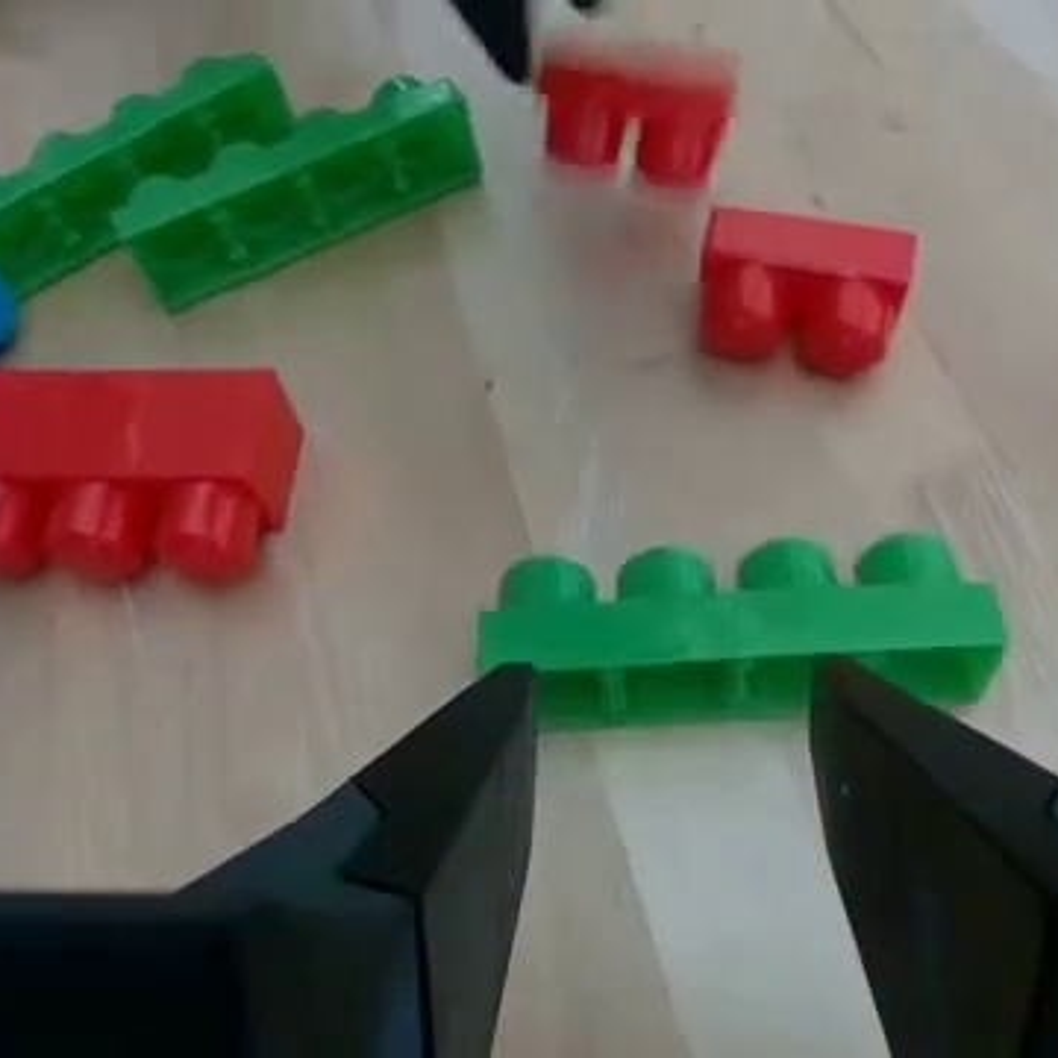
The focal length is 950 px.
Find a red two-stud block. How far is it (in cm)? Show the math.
Location: (659, 86)
Opposite edges: (546, 111), (725, 118)
Apparent span = √((725 - 546)² + (118 - 111)²) = 179 px
Actual span ≈ 5.4 cm
Depth = focal length × actual span / apparent span = 950 × 5.4 / 179 = 28.7 cm
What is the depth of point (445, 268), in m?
0.34
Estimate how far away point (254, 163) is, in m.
0.32
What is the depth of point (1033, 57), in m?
0.37
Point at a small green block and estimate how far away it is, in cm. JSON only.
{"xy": [27, 218], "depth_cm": 32.5}
